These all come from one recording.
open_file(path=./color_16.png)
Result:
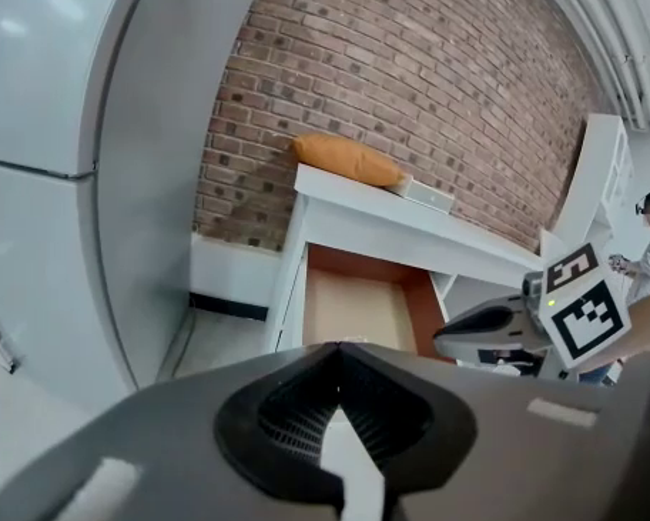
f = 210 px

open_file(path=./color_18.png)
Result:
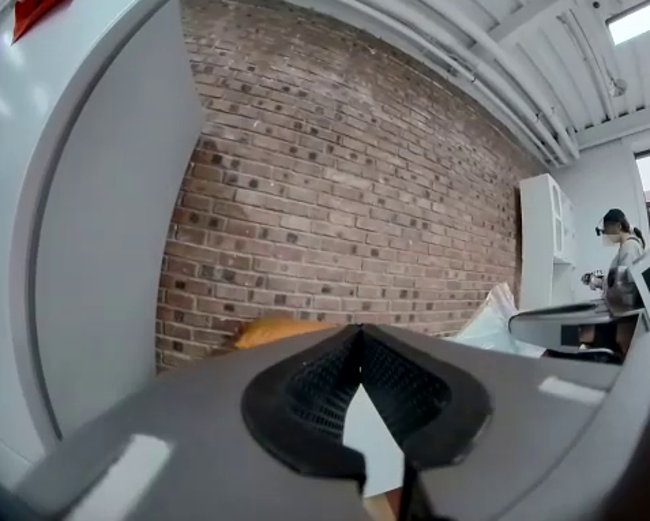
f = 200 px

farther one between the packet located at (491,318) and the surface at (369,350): The packet located at (491,318).
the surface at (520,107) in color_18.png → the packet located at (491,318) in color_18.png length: 215.6cm.
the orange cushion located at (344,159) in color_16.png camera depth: 62.4cm.
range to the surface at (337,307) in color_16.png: 44.5cm.
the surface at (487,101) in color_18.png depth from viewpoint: 110.7cm.
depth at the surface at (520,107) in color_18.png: 96.4cm.
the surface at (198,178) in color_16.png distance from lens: 73.1cm.
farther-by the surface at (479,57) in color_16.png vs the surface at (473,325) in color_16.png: 38.0cm.
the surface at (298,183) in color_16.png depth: 24.6cm.
